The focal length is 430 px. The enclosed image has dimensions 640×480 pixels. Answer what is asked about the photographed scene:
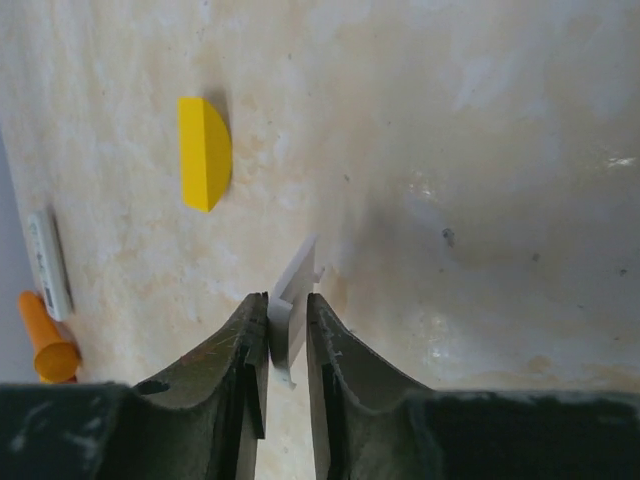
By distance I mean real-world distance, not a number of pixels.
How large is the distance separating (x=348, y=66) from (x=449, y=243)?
0.069m

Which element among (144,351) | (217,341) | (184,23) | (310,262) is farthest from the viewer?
(144,351)

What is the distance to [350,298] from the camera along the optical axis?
170 millimetres

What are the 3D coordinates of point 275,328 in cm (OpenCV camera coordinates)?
(-1.3, 2.6, 12.7)

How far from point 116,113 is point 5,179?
53.0 centimetres

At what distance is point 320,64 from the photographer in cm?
15.8

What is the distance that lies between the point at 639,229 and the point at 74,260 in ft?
1.638

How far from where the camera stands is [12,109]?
1.769 feet

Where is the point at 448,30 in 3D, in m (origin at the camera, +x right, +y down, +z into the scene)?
(0.036, -0.059, 0.123)

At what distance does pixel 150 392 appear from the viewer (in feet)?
0.215

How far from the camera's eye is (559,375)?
12.0 cm

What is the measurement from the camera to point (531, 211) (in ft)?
0.383

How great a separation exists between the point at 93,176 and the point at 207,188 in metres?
0.215

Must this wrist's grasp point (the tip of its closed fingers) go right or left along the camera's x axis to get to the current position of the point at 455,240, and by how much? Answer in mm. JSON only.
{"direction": "right", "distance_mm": 53}

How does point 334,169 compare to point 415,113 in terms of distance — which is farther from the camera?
point 334,169

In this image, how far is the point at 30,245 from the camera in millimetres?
631

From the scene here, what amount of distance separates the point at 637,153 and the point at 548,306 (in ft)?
0.140

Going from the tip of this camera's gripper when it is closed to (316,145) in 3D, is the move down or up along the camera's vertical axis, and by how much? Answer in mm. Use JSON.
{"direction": "up", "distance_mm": 58}

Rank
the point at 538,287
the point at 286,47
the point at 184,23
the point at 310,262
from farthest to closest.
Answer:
the point at 184,23 > the point at 286,47 > the point at 310,262 > the point at 538,287

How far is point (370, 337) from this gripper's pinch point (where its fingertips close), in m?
0.039

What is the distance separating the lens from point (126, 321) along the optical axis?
0.371 metres

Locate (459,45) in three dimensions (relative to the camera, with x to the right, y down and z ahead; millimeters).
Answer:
(39, -54, 122)

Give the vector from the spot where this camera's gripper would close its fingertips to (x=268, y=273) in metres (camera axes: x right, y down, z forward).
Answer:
(-0.013, -0.005, 0.057)

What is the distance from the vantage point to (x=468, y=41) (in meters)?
0.120

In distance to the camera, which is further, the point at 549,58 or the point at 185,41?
the point at 185,41

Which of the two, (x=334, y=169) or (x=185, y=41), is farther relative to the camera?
(x=185, y=41)

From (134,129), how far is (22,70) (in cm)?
30.7
